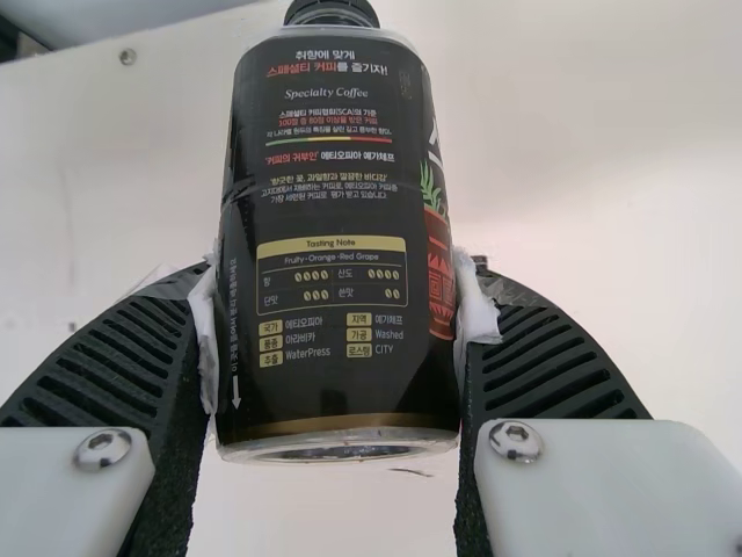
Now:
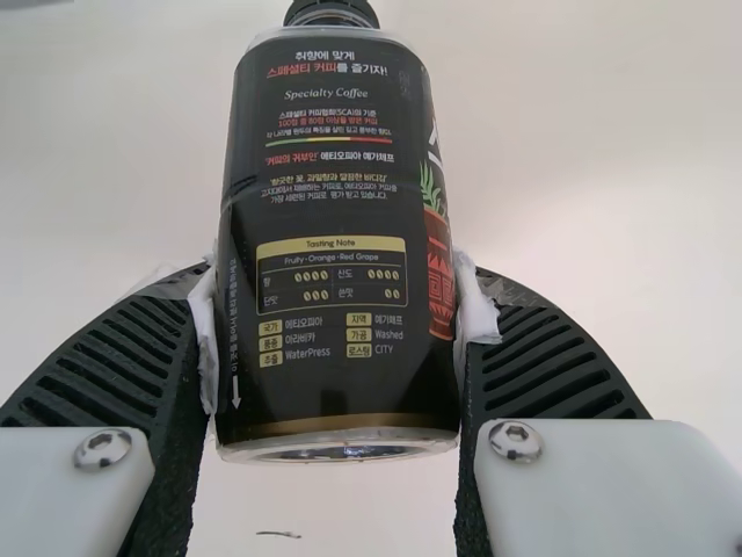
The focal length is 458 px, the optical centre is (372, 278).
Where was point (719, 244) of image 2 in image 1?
out of view
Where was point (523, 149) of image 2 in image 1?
[659, 128]
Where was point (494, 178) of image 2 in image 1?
[628, 156]
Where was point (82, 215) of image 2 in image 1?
hidden
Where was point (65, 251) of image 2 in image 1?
hidden
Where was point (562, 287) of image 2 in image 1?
[697, 261]
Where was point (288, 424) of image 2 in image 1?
moved
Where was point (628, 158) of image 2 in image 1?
out of view
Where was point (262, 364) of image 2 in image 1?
moved
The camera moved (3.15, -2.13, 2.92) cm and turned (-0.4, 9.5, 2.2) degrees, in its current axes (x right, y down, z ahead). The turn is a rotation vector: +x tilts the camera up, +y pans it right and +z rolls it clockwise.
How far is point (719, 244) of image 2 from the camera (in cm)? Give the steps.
Match in image 1: out of view, so can't triangulate
Depth ≈ 23.0 cm
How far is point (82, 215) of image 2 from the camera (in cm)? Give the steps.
Match in image 1: hidden, so can't triangulate
Depth ≈ 25.4 cm
